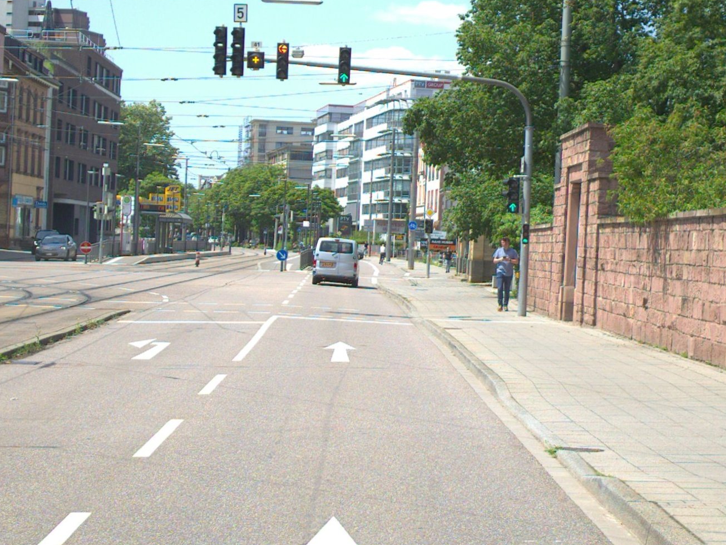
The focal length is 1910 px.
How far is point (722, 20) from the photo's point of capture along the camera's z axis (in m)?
42.7

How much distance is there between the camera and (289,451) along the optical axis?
14.3 m

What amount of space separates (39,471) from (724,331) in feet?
42.7

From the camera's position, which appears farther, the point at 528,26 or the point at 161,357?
the point at 528,26

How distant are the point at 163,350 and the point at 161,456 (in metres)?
13.5

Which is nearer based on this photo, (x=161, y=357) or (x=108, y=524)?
(x=108, y=524)

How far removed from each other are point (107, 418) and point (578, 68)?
3740cm

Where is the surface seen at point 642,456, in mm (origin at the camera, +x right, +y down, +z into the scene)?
(2042, 1335, 13910)

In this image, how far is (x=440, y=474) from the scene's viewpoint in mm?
12840

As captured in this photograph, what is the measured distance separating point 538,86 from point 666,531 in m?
42.1

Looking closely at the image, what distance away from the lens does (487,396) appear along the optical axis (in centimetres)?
1969

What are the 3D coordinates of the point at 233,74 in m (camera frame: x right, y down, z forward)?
(-2.89, -4.40, 42.68)

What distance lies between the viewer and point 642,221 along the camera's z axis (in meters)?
31.4

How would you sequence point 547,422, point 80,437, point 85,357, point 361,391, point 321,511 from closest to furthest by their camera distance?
1. point 321,511
2. point 80,437
3. point 547,422
4. point 361,391
5. point 85,357

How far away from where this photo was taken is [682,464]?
13285mm

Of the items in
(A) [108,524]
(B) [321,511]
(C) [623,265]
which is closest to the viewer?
(A) [108,524]

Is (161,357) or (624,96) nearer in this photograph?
(161,357)

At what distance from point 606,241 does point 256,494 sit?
24.7m

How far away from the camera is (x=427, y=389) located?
67.1 ft

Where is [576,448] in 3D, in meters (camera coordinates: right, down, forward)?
(1.60, 1.31, 14.31)

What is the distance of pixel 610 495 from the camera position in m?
11.6

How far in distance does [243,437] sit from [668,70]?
2888 cm

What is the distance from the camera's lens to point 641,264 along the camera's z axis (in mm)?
31412
